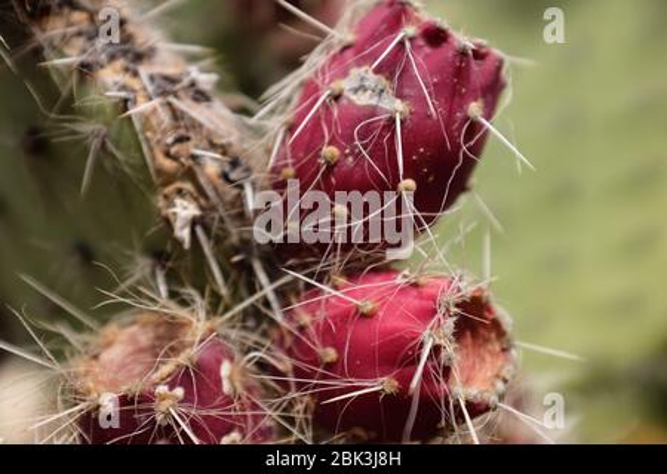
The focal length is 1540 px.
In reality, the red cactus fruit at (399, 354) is 3.2 centimetres wide.
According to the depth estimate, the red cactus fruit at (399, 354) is 29.3 centimetres from the camera.
